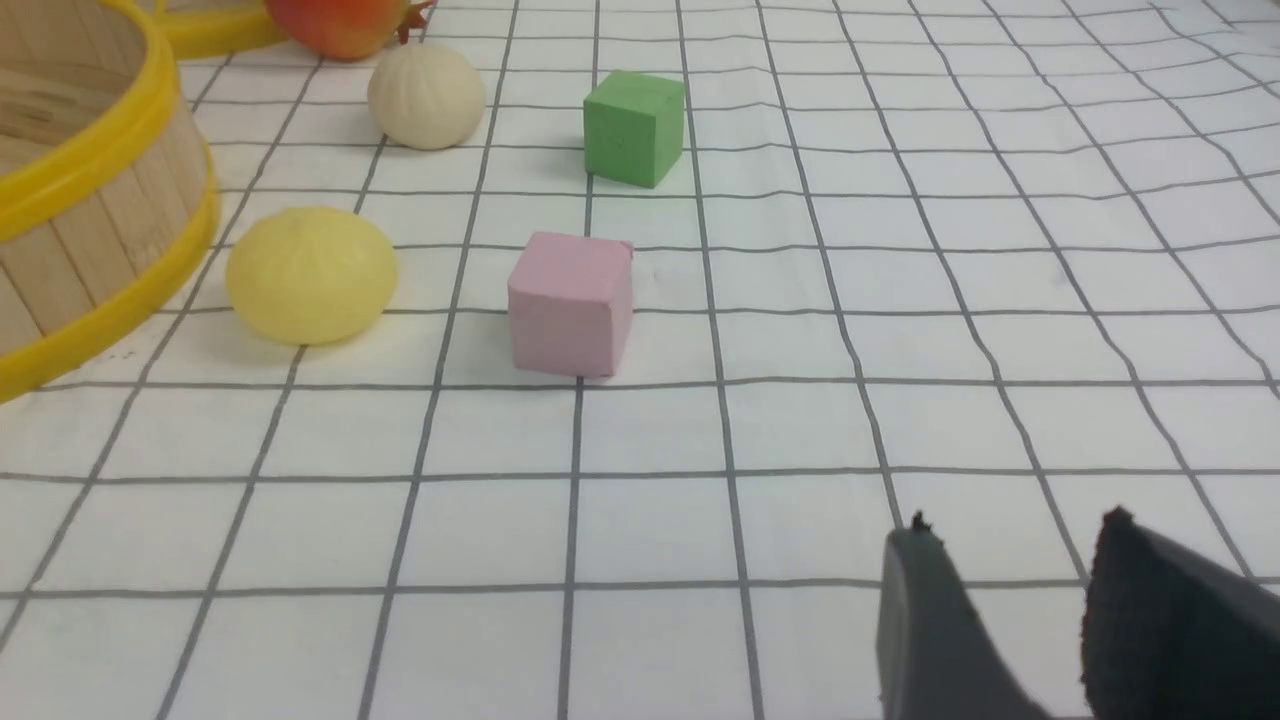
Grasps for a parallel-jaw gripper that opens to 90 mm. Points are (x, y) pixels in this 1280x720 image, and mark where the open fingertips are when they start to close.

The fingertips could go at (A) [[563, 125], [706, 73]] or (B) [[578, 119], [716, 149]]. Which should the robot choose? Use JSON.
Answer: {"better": "B", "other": "misses"}

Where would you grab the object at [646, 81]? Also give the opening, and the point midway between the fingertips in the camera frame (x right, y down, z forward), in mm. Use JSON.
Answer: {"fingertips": [[581, 132], [694, 158]], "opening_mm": 55, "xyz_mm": [-10, -103, 403]}

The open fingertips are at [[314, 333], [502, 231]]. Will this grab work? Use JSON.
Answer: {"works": false, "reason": "finger_hits_object"}

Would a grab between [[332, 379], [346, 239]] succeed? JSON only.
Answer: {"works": true}

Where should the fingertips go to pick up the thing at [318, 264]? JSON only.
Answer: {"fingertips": [[216, 364], [419, 251]]}

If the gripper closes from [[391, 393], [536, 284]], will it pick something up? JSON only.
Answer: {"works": false, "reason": "slips"}

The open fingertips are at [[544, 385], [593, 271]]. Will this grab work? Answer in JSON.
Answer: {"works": true}

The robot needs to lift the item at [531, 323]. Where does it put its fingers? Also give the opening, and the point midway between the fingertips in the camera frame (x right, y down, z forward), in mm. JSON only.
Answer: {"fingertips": [[492, 314], [658, 334]], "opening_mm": 59, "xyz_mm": [-29, -18, 314]}

